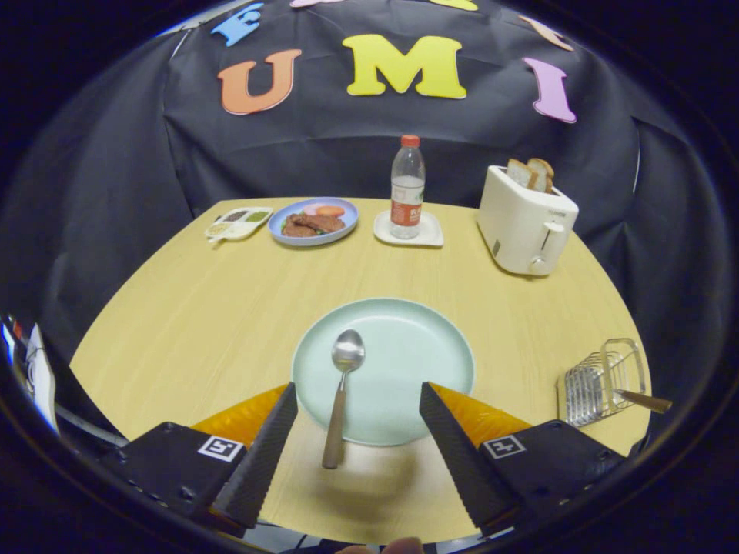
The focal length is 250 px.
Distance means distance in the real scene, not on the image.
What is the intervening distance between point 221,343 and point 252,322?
6.1cm

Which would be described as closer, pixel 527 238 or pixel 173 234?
pixel 527 238

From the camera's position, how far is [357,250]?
1.554 feet

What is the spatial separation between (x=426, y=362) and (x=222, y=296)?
1.124 ft

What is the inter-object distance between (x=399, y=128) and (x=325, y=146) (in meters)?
0.233

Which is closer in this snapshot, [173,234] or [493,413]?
[493,413]

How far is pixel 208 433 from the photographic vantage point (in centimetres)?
6.5

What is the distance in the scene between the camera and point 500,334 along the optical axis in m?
0.303

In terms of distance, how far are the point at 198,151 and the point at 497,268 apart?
1.057 meters

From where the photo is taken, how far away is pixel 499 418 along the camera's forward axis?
0.085 m

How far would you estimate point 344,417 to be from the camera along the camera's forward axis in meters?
0.217

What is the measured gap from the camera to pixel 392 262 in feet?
1.444

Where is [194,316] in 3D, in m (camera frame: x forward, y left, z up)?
(0.329, 0.288, -0.073)

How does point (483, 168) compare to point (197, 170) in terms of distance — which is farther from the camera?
point (197, 170)

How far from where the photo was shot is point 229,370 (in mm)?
257

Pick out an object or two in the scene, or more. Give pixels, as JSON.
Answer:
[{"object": "brown handle", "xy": [646, 400]}]

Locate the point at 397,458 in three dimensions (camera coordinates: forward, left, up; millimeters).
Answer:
(179, -30, -205)

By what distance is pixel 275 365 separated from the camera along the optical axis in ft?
0.887
